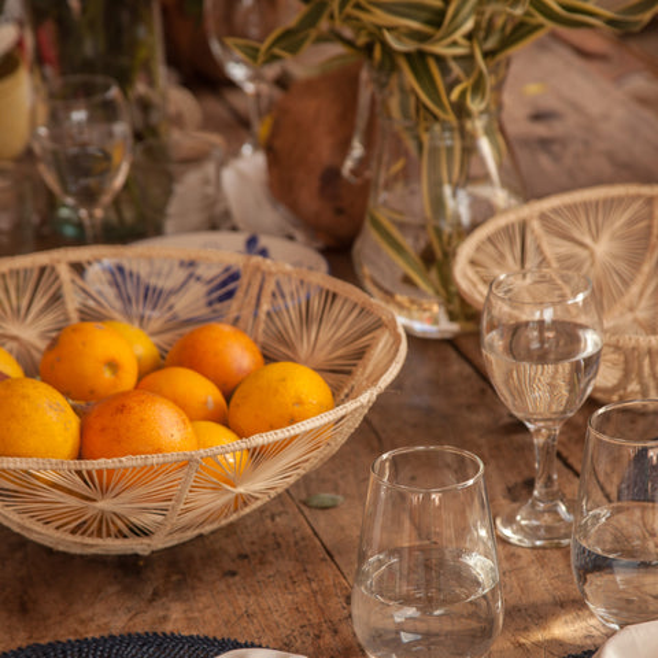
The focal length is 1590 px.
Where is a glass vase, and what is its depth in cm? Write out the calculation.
Location: (429, 210)
Edges: (407, 331), (492, 95)
Span in the image = √((492 - 407)² + (331 - 95)²) = 251 px
True span ≈ 19.6 cm
Distance = focal length × true span / span in the image = 1590 × 19.6 / 251 = 124.2 cm
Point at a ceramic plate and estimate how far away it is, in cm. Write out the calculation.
Location: (247, 246)
Edges: (140, 240), (324, 258)
Span in the image = √((324 - 140)² + (258 - 240)²) = 185 px
True span ≈ 15.6 cm
Distance = focal length × true span / span in the image = 1590 × 15.6 / 185 = 134.1 cm
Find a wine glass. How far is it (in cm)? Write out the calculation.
Location: (542, 381)
Edges: (539, 546), (542, 269)
Span in the image = √((542 - 539)² + (546 - 269)²) = 277 px
True span ≈ 17.2 cm
Distance = focal length × true span / span in the image = 1590 × 17.2 / 277 = 98.7 cm
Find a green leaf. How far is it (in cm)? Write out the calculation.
Location: (399, 250)
Edges: (369, 209), (435, 294)
Span in the image = √((435 - 369)² + (294 - 209)²) = 108 px
True span ≈ 8.5 cm
Distance = focal length × true span / span in the image = 1590 × 8.5 / 108 = 125.1 cm
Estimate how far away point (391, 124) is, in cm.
123.4
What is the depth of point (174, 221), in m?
1.436
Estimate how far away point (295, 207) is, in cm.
140.4
